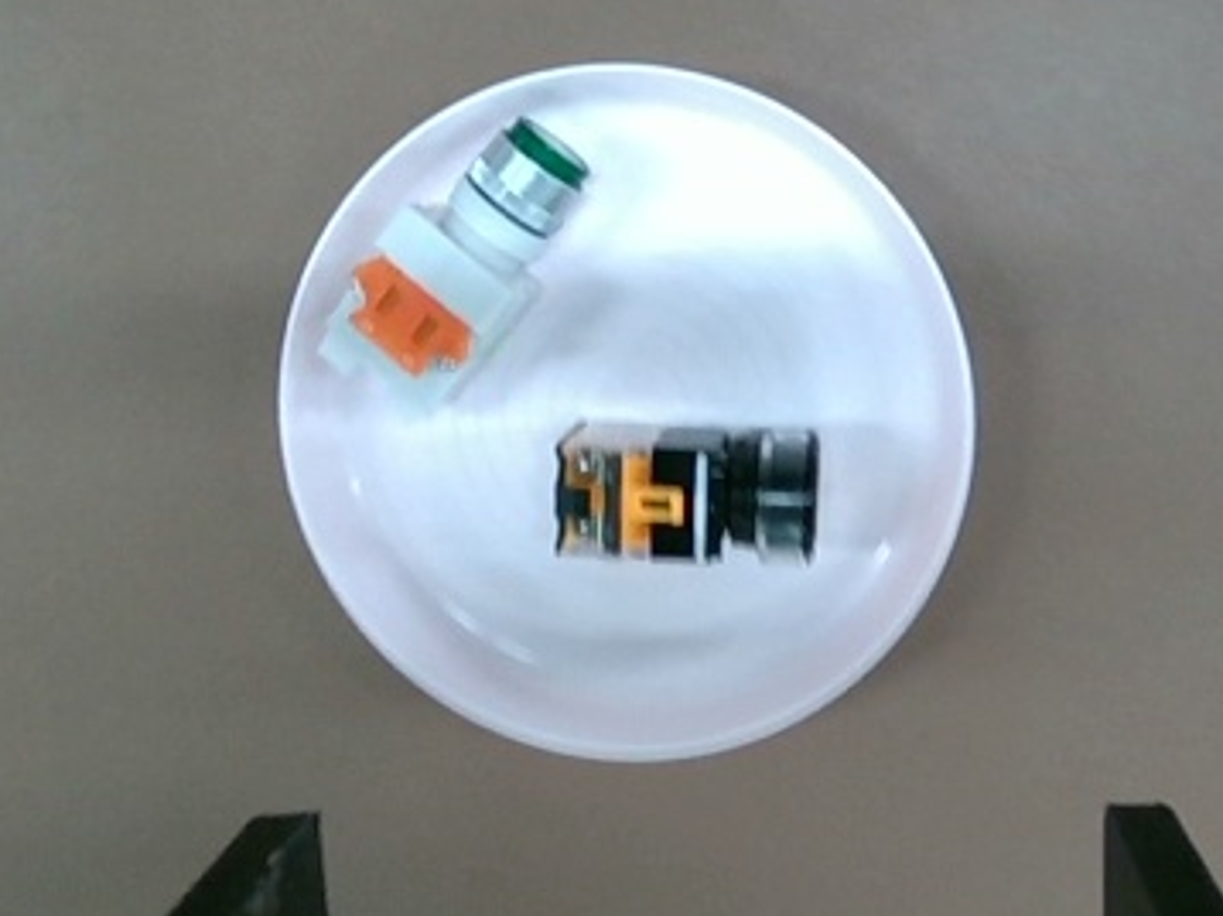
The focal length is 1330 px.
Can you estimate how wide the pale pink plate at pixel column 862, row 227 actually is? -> 18.5 centimeters
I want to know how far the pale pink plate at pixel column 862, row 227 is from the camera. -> 34.5 centimeters
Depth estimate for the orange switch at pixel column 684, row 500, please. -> 33.0 centimeters
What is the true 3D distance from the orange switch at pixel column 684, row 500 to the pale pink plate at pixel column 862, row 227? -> 8.4 centimeters
